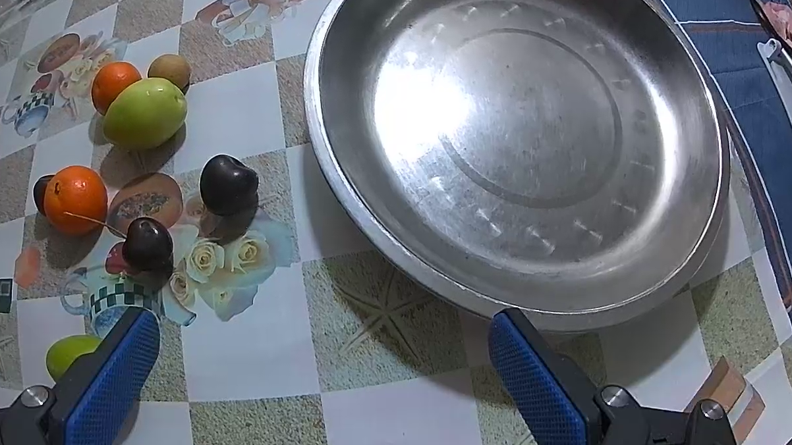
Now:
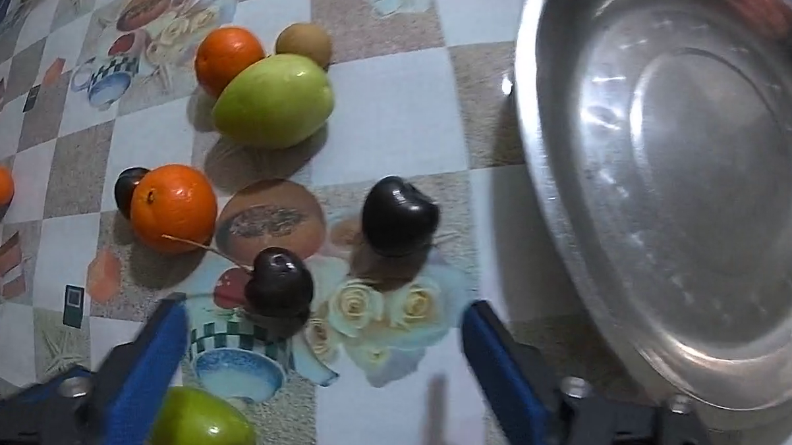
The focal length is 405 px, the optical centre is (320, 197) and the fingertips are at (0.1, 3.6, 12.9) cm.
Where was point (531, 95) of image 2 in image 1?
[313, 84]
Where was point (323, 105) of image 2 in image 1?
[177, 112]
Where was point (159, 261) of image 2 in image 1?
[68, 245]
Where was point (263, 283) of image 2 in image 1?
[133, 243]
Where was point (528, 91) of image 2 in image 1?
[311, 81]
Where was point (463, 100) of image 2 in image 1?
[284, 98]
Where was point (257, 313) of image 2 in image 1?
[135, 273]
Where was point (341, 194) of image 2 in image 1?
[194, 178]
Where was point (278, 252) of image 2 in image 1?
[144, 219]
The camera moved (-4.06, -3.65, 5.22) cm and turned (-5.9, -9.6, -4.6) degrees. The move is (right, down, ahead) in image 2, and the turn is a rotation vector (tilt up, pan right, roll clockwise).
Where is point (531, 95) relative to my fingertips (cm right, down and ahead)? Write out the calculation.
Same point in image 1: (313, 84)
Lens distortion: too large to triangulate
Depth by eye ~ 12.5 cm
Right of the camera ~ 7.4 cm
Down from the camera ~ -3.6 cm
From the fingertips = (right, down, depth) - fingertips = (7.4, -3.6, 12.5) - (0.1, 3.6, 12.9) = (7.3, -7.2, -0.4) cm
Would closing now pinch that exact spot? no
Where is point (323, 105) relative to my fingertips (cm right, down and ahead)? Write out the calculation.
Same point in image 1: (177, 112)
Lens distortion: too large to triangulate
Depth by eye ~ 16.2 cm
Right of the camera = (x - centre x) * depth / focal length = (323 - 320) * 16.2 / 405 = 0.1 cm
Down from the camera = (y - centre y) * depth / focal length = (105 - 197) * 16.2 / 405 = -3.7 cm
From the fingertips = (right, down, depth) - fingertips = (0.1, -3.7, 16.2) - (0.1, 3.6, 12.9) = (0.0, -7.3, 3.3) cm
Would closing now pinch that exact spot? no
